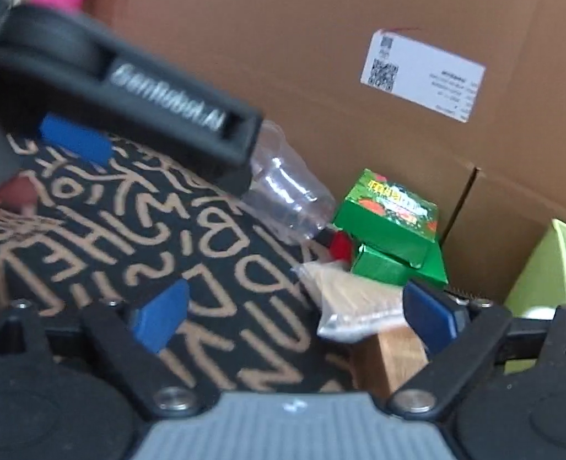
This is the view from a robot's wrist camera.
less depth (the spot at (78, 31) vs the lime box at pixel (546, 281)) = The spot at (78, 31).
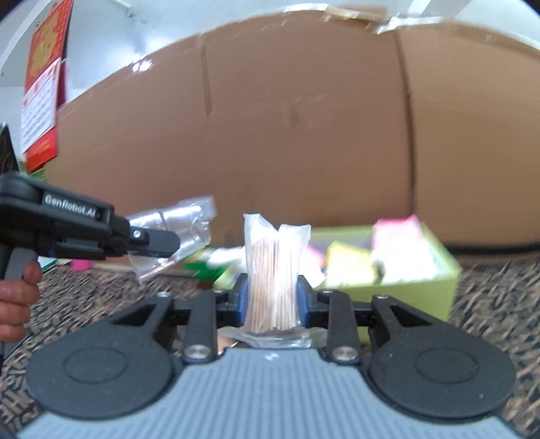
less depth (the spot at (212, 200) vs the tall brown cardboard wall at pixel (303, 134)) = The tall brown cardboard wall at pixel (303, 134).
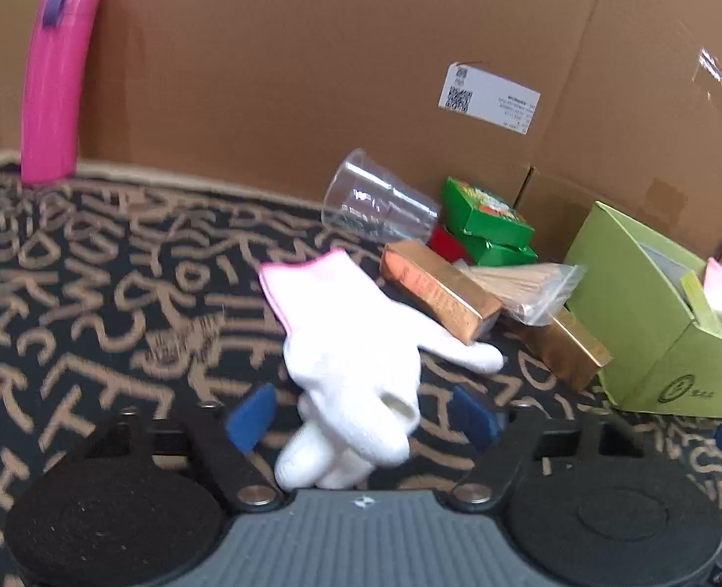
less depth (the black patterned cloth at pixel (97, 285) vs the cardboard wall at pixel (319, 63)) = The black patterned cloth.
